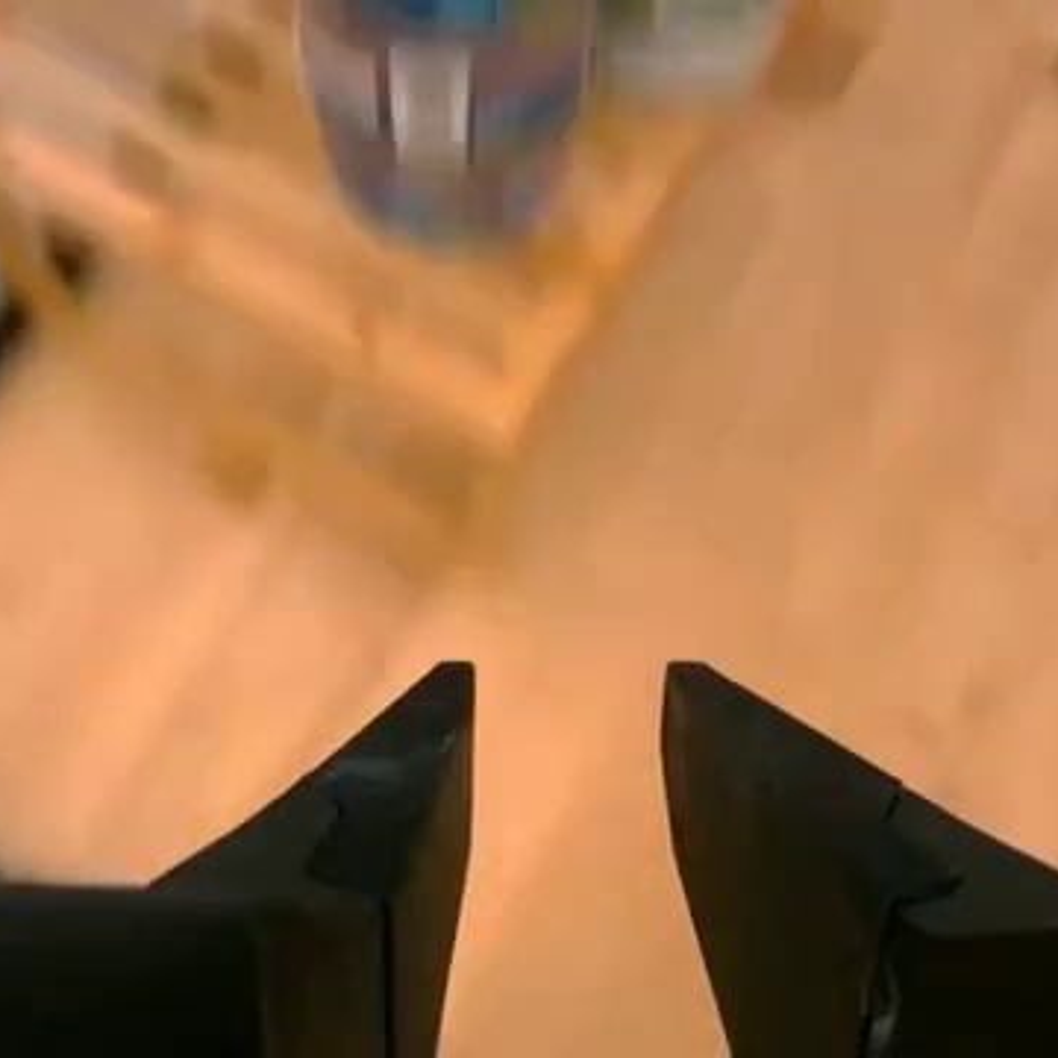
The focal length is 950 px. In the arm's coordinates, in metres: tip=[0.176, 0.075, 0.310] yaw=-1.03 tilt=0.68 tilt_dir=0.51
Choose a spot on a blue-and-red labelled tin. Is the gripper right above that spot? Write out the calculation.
Blue-and-red labelled tin: pixel (445, 83)
Where the gripper would land: (472, 818)
Offset right in the picture ≈ -0.013 m
Offset up in the picture ≈ 0.161 m
Picture right, in the arm's axes = (cos(yaw), sin(yaw)) = (cos(-1.03), sin(-1.03)) = (0.515, -0.857)
Picture up, in the arm's axes = (-sin(yaw), cos(yaw)) = (0.857, 0.515)
Move = offset right * picture right + offset up * picture up = -0.013 * (0.515, -0.857) + 0.161 * (0.857, 0.515) = (0.131, 0.094) m
Target = tip + move = (0.176, 0.075) + (0.131, 0.094) = (0.307, 0.169) m
Length of the move = sqrt(0.131^2 + 0.094^2) = 0.161 m
Lined up (within 0.02 m)? 0.161 >= 0.02, so no
